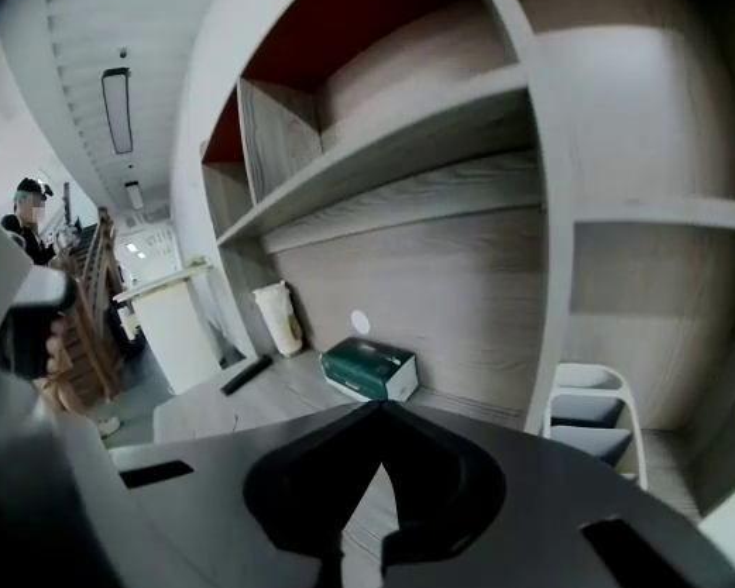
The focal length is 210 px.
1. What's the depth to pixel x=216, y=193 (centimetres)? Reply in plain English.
Depth: 46.4 cm.
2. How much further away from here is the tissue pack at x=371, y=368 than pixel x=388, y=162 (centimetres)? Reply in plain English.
The gap is 15.9 cm.
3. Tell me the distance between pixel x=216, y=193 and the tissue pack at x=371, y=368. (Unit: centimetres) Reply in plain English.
My estimate is 55.7 cm.
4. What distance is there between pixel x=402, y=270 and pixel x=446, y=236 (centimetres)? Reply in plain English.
Roughly 8.5 cm in a straight line.
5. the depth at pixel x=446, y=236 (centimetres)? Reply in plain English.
The camera is 24.3 cm from pixel x=446, y=236.
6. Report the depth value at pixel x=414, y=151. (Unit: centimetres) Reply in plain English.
About 14.7 cm from the camera.
